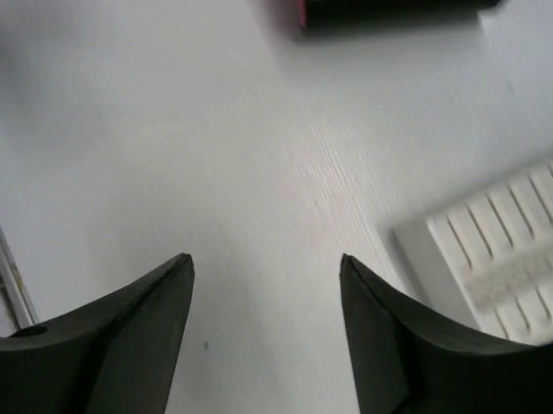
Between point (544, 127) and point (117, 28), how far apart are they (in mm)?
453

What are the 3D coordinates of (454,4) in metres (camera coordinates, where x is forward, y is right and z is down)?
(0.354, 0.163, -0.186)

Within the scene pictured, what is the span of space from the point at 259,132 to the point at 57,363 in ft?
1.143

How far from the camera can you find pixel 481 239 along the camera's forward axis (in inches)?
14.83

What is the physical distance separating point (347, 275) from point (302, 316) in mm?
253

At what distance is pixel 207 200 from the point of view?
38.7 cm

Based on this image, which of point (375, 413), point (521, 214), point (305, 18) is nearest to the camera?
point (375, 413)

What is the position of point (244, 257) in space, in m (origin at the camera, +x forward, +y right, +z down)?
(0.381, -0.032, 0.050)

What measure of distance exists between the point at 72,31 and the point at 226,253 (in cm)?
28.1

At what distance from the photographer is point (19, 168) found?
392mm

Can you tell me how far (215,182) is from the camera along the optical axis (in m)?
0.389

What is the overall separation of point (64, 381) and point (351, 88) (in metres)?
0.383

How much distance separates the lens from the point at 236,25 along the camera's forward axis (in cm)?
40.5

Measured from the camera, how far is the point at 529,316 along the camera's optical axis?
36.9 cm

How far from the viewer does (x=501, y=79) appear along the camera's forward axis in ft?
1.297

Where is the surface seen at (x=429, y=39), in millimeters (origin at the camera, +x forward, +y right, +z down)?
(400, 159, -173)

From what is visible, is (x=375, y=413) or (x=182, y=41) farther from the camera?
(x=182, y=41)

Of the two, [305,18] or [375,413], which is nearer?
[375,413]

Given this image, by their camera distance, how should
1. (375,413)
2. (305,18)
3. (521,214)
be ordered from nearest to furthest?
(375,413)
(305,18)
(521,214)

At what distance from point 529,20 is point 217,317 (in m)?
0.443

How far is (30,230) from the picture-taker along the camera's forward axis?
386 mm

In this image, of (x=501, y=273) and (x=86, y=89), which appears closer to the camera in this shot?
(x=501, y=273)

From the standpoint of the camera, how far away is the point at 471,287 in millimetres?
371
